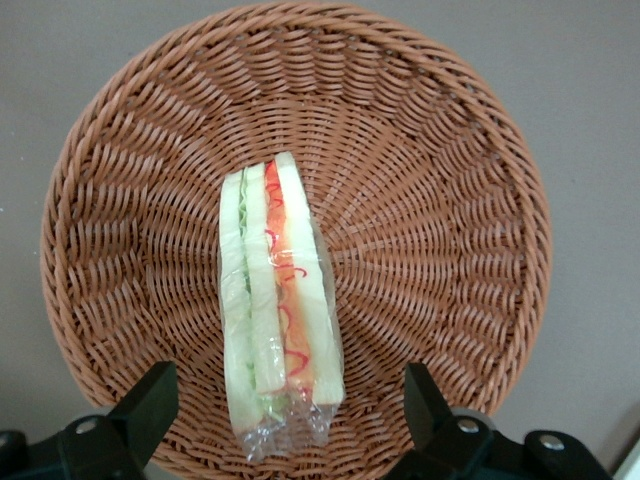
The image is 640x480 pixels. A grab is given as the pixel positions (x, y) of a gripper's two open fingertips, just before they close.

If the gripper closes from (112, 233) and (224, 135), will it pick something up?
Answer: No

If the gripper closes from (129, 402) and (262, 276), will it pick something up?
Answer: No

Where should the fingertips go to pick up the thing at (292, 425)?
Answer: [[191, 369], [373, 311]]

